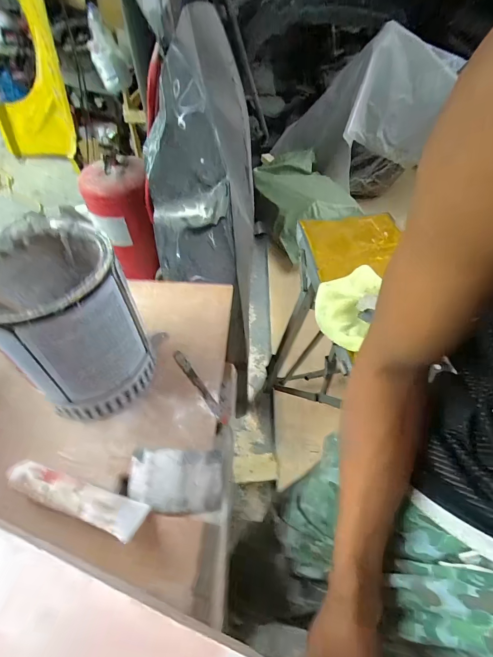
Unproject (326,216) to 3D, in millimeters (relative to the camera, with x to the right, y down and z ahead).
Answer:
(393, -554, 1715)

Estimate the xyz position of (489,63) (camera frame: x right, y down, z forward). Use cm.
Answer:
(10.9, -11.9, 15.6)

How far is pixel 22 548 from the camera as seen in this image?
0.27 metres

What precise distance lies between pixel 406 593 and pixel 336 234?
26.77 inches

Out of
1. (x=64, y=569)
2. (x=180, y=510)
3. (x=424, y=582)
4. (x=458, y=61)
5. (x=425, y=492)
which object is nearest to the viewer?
(x=64, y=569)

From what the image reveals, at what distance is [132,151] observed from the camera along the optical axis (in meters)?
2.52

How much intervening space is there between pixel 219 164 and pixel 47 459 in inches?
33.54

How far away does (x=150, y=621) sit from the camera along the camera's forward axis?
23.6 cm

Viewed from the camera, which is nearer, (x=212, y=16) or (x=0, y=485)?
(x=0, y=485)

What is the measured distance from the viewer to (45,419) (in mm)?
482

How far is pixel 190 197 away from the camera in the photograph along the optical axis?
3.025ft

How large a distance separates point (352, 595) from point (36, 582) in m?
0.27

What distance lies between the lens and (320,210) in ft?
5.54

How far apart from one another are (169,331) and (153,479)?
0.24 meters

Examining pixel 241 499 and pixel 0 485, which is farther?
pixel 241 499

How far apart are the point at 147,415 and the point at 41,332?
19.5 cm

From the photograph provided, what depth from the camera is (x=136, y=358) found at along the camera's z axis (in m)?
0.47

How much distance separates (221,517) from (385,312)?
0.978 feet

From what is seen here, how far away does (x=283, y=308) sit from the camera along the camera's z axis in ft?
4.91

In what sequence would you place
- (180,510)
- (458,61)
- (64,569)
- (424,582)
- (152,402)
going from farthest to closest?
(458,61)
(152,402)
(180,510)
(424,582)
(64,569)

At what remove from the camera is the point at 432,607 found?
306mm

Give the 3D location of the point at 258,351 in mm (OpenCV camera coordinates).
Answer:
(48, 97, 1454)

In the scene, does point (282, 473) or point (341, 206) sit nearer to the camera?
point (282, 473)
